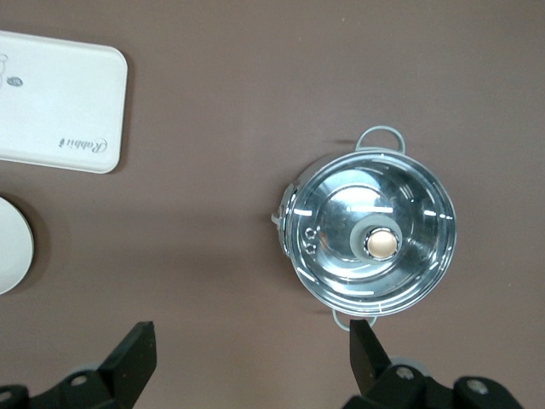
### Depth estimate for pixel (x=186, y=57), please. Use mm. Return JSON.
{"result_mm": 572}

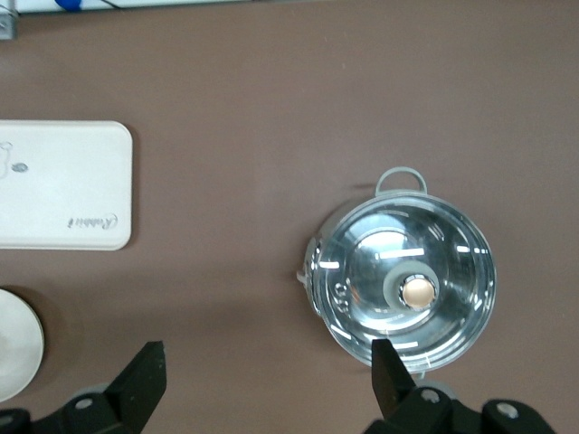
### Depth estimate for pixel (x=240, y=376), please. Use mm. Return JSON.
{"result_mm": 604}

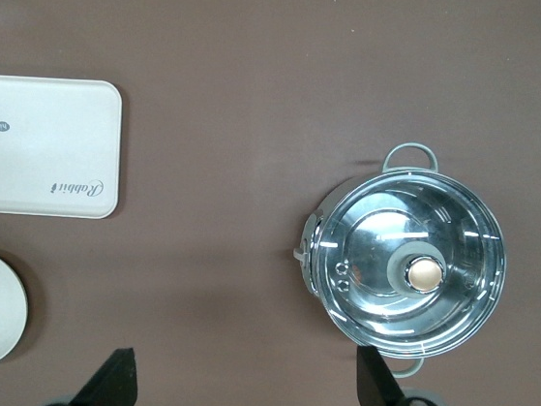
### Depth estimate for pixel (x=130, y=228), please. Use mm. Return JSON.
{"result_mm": 610}

